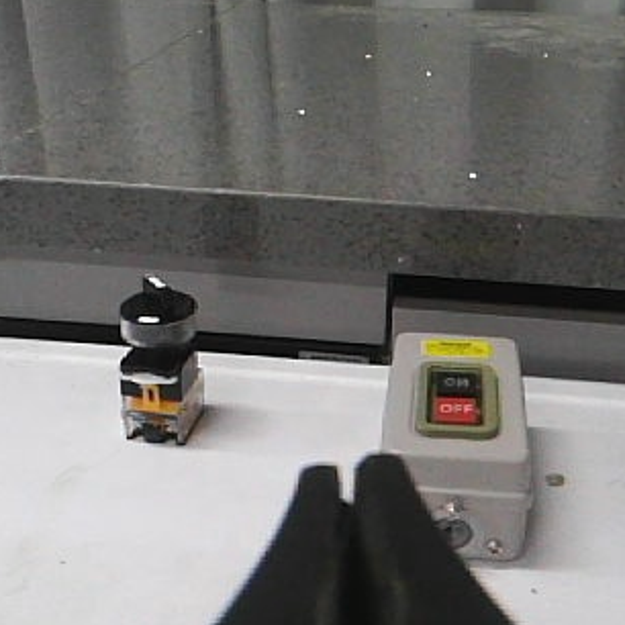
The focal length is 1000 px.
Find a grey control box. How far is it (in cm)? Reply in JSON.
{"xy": [456, 466], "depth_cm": 37.7}
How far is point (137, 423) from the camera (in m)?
0.47
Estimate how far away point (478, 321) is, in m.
0.53
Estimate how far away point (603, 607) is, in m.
0.37
